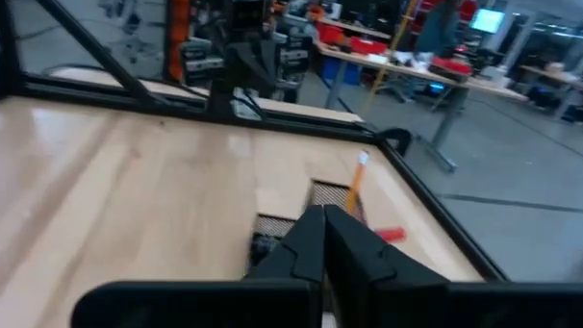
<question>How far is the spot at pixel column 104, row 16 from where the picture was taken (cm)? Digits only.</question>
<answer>301.3</answer>
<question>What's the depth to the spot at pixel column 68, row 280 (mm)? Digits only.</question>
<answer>287</answer>
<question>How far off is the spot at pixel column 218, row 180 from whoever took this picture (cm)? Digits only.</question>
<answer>47.3</answer>
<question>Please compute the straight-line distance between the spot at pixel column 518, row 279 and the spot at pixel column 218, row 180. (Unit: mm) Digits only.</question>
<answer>1967</answer>
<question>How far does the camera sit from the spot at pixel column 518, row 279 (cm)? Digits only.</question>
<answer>172.8</answer>
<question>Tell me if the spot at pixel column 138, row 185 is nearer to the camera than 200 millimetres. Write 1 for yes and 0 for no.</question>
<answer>0</answer>
